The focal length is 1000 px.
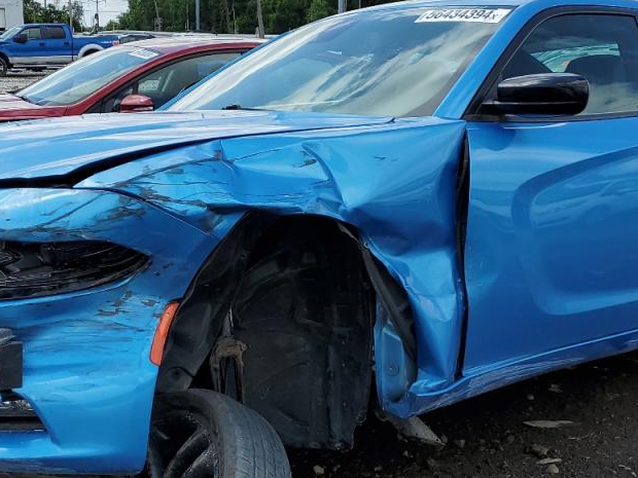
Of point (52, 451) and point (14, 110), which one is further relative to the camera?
point (14, 110)

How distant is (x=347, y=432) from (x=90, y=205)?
46.8 inches

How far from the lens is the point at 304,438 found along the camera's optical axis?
3.05 meters

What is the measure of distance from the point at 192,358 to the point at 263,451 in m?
0.35

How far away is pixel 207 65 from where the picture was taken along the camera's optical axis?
25.4 feet

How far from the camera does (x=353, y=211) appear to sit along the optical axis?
2.69 meters

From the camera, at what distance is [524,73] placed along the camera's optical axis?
3.52 metres

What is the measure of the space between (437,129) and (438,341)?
633 mm

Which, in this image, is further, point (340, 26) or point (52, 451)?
point (340, 26)

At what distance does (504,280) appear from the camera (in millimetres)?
3102

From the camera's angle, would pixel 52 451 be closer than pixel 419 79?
Yes

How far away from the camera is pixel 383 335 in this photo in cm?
287

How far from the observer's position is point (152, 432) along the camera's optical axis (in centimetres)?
261

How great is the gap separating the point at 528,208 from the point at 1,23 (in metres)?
74.5

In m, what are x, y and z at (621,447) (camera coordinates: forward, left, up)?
(3.93, -1.17, -0.81)

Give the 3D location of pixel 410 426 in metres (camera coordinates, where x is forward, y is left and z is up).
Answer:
(3.34, -0.30, -0.62)

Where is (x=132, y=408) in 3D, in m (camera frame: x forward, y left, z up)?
(2.28, 0.43, -0.39)

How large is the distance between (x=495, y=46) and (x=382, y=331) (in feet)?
3.76

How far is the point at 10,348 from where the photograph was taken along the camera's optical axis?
7.46 feet

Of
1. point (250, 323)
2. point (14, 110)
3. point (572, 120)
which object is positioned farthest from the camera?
point (14, 110)

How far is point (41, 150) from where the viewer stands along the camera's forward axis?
2.59 metres

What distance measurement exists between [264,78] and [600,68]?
127cm

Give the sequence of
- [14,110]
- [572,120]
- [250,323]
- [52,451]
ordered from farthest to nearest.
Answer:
[14,110] > [572,120] > [250,323] > [52,451]
